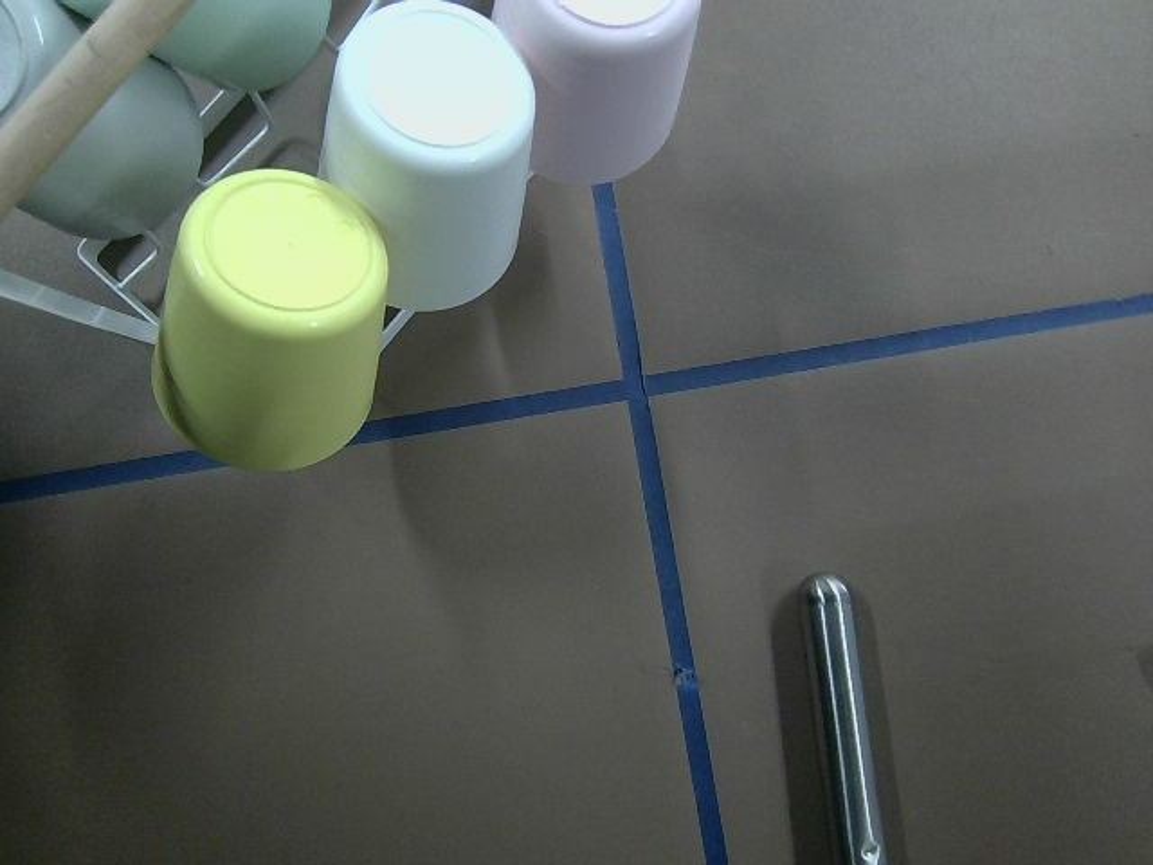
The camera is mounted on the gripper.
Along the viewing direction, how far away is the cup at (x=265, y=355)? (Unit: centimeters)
23.5 centimeters

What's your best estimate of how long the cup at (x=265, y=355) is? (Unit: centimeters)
9.8 centimeters

